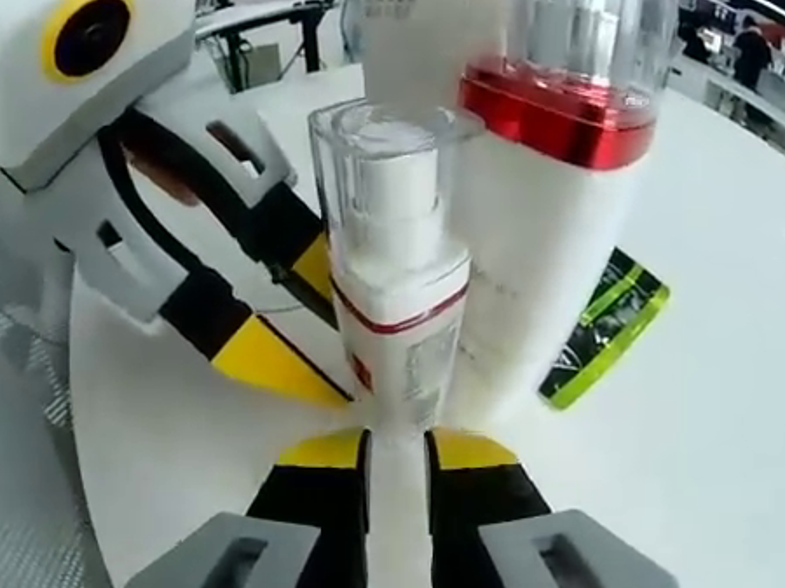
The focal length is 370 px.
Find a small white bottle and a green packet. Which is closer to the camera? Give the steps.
Small white bottle: at (382, 156), depth ~ 5.9 cm
Green packet: at (627, 299), depth ~ 18.5 cm
Depths: 5.9 < 18.5
Closer: small white bottle
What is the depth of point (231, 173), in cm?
11.1
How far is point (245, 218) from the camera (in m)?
0.113
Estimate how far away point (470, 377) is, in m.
0.113
